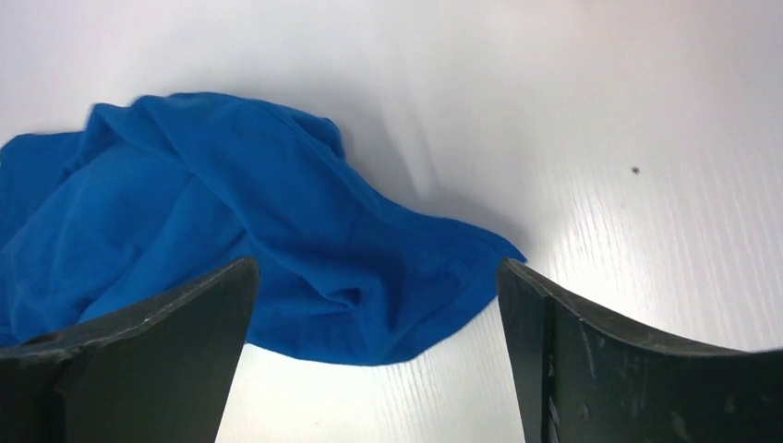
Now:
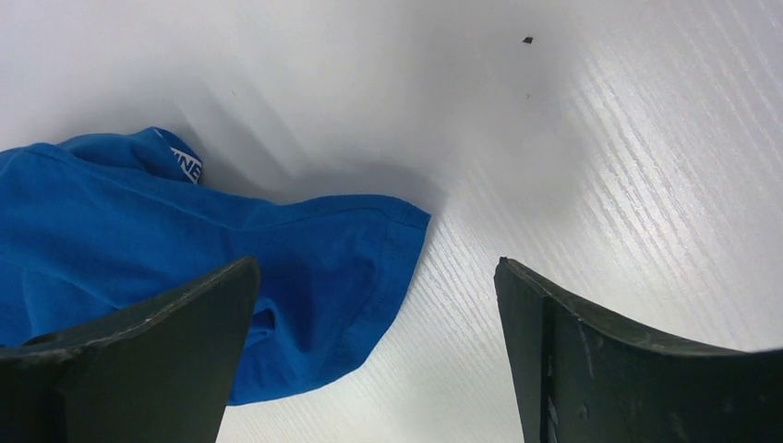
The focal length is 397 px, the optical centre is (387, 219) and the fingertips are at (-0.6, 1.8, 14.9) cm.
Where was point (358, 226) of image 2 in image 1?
[463, 249]
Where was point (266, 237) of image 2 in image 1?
[389, 232]
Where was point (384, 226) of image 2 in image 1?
[488, 256]
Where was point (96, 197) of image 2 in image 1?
[291, 156]
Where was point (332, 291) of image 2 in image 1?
[418, 291]
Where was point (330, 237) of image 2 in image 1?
[435, 250]
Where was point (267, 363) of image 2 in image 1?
[338, 332]
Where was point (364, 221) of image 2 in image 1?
[469, 247]
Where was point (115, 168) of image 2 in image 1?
[318, 141]
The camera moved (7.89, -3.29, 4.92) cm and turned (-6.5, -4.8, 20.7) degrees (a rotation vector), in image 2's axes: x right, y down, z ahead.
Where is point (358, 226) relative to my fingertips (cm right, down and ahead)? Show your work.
Match in image 1: (463, 249)
Lens distortion: small
Without the rotation = (463, 249) rotated by (6.5, 4.8, -20.7) degrees = (495, 170)
Disparity in x = 495 - 358 = 137 px
Pixels from centre = 495 - 387 = 108 px
Depth = (focal length × move right - pixels from centre × move ahead) / disparity = (397 × 7.89 - 108 × 4.92) / 137 = (3132.33 - 531.36) / 137 = 2600.97 / 137 = 19.0 cm
Right of the camera = (x - centre x) × depth / focal length = (358 - 387) × 19.0 / 397 = -1.4 cm
Down from the camera = (y - centre y) × depth / focal length = (226 - 219) × 19.0 / 397 = 0.3 cm
Offset = (right, down, depth) - fingertips = (-1.4, 0.3, 19.0) - (-0.6, 1.8, 14.9) = (-0.8, -1.5, 4.1) cm
Would the fingertips close on that exact spot? no
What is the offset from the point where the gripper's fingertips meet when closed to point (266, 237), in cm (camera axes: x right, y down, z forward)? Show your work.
Match in image 1: (389, 232)
Lens distortion: small
Without the rotation = (389, 232) rotated by (6.5, 4.8, -20.7) degrees = (418, 180)
Disparity in x = 418 - 266 = 152 px
Pixels from centre = 418 - 387 = 31 px
Depth = (focal length × move right - pixels from centre × move ahead) / disparity = (397 × 7.89 - 31 × 4.92) / 152 = (3132.33 - 152.52) / 152 = 2979.81 / 152 = 19.6 cm
Right of the camera = (x - centre x) × depth / focal length = (266 - 387) × 19.6 / 397 = -6.0 cm
Down from the camera = (y - centre y) × depth / focal length = (237 - 219) × 19.6 / 397 = 0.9 cm
Offset = (right, down, depth) - fingertips = (-6.0, 0.9, 19.6) - (-0.6, 1.8, 14.9) = (-5.4, -0.9, 4.7) cm
Would the fingertips close on that exact spot? no
